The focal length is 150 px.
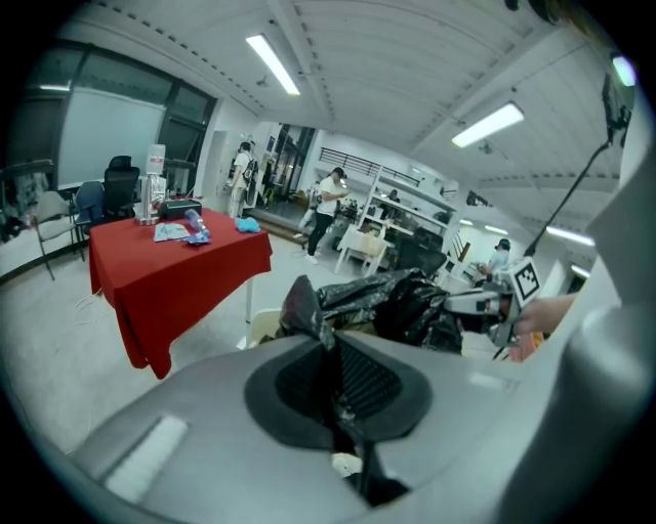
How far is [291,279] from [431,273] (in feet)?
5.570

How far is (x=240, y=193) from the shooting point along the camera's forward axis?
274.9 centimetres

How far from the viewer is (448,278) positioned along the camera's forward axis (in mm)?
2328

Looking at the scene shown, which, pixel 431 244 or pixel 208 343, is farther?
pixel 431 244

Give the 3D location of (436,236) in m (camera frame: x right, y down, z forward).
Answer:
(1.076, -0.204, 1.363)

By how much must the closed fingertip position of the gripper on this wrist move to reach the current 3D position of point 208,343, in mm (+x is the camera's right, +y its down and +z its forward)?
(-877, 572, 750)

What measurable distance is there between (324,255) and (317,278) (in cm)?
105.4

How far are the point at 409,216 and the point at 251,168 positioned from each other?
3.612 meters

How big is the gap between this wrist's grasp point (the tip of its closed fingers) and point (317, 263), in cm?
262.8

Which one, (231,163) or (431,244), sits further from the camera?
(231,163)

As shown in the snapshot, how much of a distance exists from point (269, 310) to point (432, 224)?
4074 millimetres

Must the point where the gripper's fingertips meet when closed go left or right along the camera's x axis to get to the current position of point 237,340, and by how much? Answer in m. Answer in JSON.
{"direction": "left", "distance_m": 0.704}

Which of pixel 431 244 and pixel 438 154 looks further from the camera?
pixel 438 154

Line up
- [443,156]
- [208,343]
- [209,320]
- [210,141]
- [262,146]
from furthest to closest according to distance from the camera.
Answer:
[262,146]
[443,156]
[210,141]
[209,320]
[208,343]

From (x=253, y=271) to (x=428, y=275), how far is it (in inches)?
66.89

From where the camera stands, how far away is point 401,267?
5.605 feet

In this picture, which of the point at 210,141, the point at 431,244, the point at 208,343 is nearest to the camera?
the point at 208,343

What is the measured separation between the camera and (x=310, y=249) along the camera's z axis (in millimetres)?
2796

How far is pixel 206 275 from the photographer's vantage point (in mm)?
539

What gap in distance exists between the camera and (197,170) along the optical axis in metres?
2.495

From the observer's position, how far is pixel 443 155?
270.3 cm

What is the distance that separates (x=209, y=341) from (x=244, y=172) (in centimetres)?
291.0

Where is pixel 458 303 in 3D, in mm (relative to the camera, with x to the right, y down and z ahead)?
(225, 81, 215)

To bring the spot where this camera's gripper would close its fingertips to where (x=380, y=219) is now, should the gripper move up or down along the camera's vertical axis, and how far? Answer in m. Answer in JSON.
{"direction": "up", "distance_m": 0.877}

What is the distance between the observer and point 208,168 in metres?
2.457

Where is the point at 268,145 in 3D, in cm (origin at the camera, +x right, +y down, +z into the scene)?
(-197.0, -361.5, 416.4)

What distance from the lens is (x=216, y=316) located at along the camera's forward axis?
3.569 feet
